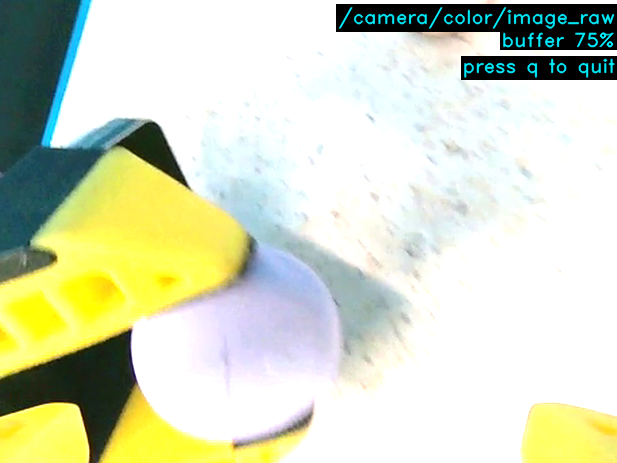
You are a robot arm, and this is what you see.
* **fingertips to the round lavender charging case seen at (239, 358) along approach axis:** 22 millimeters
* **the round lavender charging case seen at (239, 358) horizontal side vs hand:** left
